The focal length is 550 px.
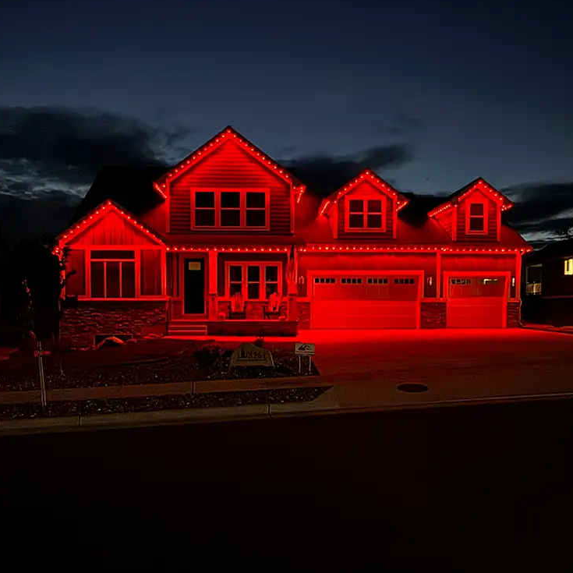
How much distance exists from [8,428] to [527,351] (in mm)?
13552

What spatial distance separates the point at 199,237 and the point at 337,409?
1349 cm

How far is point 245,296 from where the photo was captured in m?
22.4

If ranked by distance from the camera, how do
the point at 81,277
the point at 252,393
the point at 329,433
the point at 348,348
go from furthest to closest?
the point at 81,277 > the point at 348,348 > the point at 252,393 > the point at 329,433

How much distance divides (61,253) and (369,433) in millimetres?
15650

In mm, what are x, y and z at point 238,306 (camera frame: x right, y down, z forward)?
(-1816, 774, 21097)

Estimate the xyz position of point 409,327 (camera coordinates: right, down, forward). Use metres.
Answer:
(5.20, 1.71, 23.26)

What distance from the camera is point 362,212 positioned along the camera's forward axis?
22.7m

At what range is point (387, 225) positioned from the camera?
74.6 ft

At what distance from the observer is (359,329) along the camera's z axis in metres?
23.1

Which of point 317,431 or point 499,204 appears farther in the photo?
point 499,204

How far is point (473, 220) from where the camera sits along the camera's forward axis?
917 inches

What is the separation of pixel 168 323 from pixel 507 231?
1517 centimetres

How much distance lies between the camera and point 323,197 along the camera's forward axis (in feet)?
84.9

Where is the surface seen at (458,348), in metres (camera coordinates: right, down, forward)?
(5.15, 1.86, 16.48)

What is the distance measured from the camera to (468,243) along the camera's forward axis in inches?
904

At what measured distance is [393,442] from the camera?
23.2 ft

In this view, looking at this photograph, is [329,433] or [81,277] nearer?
[329,433]

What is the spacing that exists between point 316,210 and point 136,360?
1315 centimetres

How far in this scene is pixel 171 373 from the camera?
12031 mm

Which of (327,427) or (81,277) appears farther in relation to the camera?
(81,277)

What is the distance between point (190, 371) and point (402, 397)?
15.8 ft

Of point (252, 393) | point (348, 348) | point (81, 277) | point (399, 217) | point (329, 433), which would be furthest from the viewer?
point (399, 217)
